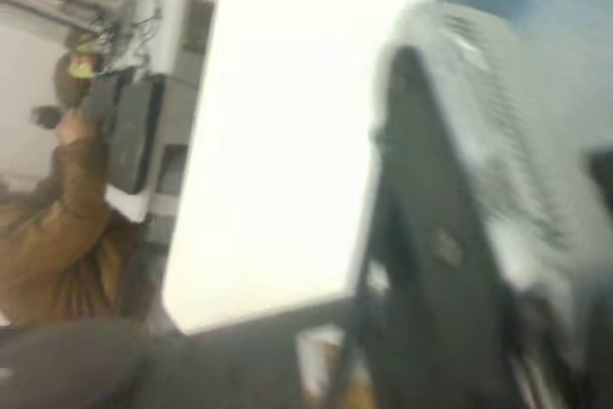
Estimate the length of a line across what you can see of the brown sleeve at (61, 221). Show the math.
Actual span ≈ 39.5 cm
Endpoints: (22, 278), (103, 162)
Span in pixels = √((103 - 22)² + (278 - 162)²) = 141 px
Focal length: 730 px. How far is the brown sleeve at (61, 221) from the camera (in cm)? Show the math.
Distance = focal length × actual span / span in pixels = 730 × 39.5 / 141 = 204.5 cm
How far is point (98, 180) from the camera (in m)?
2.191
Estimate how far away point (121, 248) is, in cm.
224.7
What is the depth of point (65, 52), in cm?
291.5
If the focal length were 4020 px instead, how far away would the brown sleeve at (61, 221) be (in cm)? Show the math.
Distance = focal length × actual span / span in pixels = 4020 × 39.5 / 141 = 1126.2 cm
